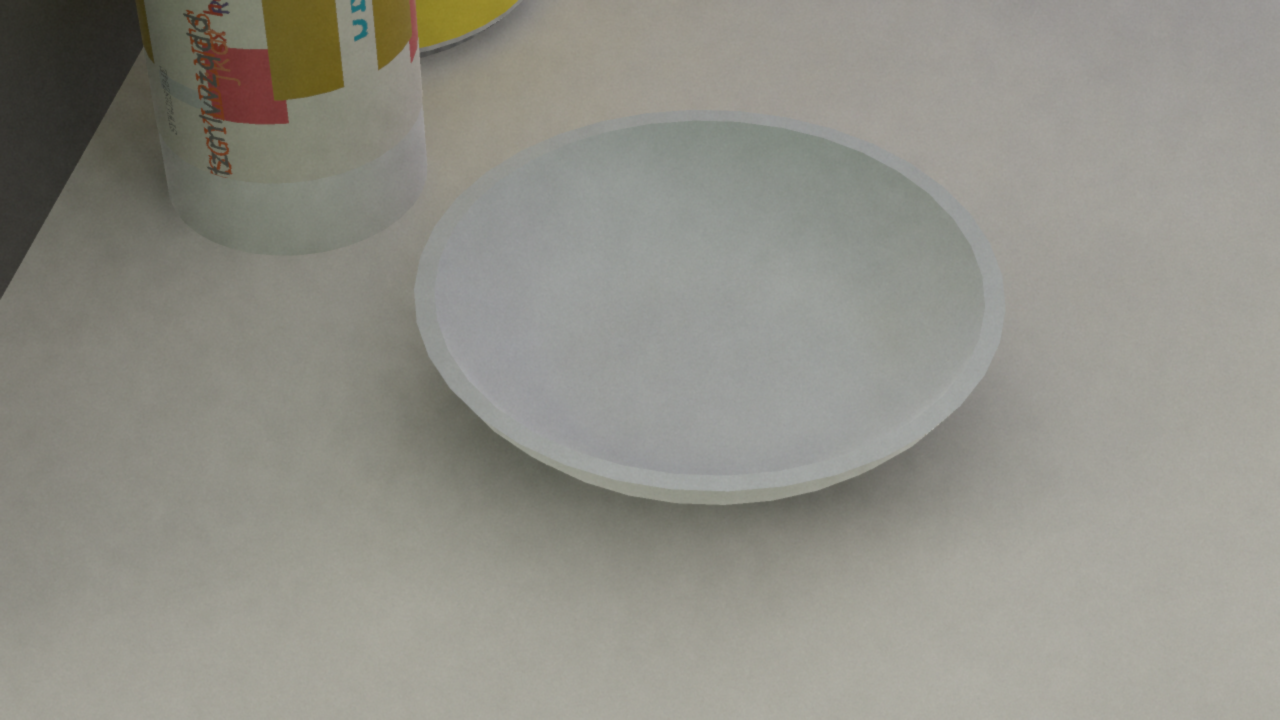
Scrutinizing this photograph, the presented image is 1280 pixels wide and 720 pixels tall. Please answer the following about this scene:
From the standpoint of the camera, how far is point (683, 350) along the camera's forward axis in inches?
14.08

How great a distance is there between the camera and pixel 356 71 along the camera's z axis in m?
0.363

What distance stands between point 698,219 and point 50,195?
0.359 ft

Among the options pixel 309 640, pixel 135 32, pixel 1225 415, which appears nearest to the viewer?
pixel 309 640

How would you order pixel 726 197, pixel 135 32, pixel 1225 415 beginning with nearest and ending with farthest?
pixel 1225 415
pixel 726 197
pixel 135 32

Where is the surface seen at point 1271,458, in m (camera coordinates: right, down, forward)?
(0.094, 0.015, 0.346)

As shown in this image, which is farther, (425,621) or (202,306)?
(202,306)

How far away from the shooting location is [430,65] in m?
0.422

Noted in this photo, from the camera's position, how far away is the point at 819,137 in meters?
0.372

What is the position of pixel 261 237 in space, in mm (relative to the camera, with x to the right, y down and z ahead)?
(-62, -20, 379)

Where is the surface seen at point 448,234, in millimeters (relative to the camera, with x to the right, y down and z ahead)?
(-29, -19, 354)

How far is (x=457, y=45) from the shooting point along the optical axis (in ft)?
1.400

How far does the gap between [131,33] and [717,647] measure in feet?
0.573

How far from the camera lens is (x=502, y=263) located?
1.187 ft

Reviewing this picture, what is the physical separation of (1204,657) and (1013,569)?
0.029m

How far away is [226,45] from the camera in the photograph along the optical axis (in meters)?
0.354

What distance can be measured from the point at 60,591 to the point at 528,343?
3.14 inches

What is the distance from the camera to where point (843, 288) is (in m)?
0.367

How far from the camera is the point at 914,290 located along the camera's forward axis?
35.9 centimetres

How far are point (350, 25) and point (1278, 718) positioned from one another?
170mm

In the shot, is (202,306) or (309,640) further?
(202,306)

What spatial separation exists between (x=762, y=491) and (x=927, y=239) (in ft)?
0.213
